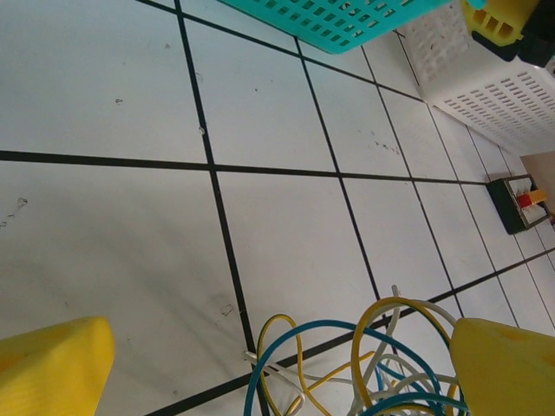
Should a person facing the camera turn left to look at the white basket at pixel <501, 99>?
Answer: yes
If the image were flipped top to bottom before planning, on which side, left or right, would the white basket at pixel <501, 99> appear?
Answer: right
